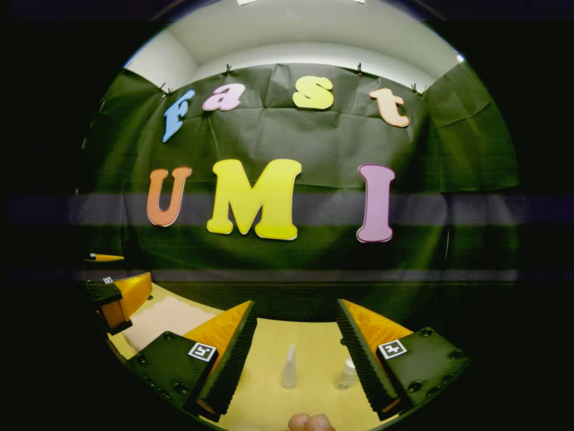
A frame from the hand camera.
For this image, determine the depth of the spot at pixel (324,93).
~77.8 cm

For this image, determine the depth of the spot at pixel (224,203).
~79.6 cm

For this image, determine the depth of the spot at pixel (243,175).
~79.8 cm

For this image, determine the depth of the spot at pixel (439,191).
~73.5 cm

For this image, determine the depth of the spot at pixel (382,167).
~73.9 cm

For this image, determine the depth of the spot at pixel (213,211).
~80.4 cm

